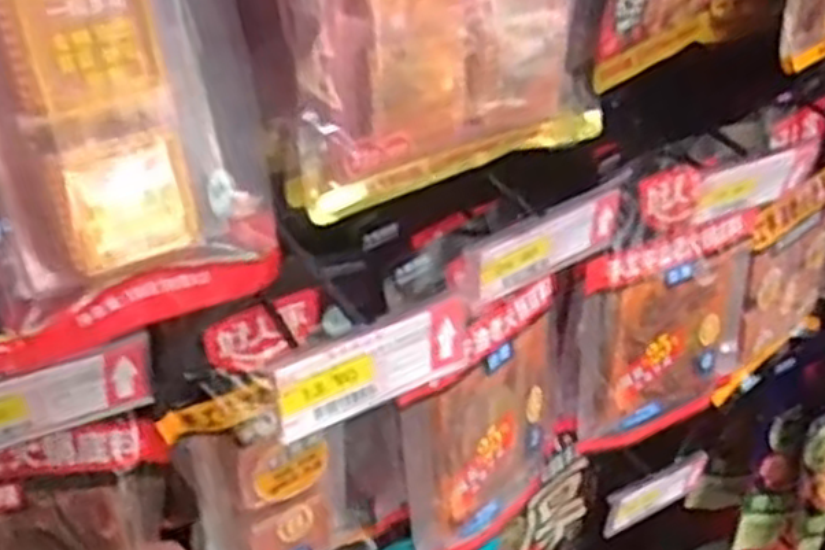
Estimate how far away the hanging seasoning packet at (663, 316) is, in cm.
74.8
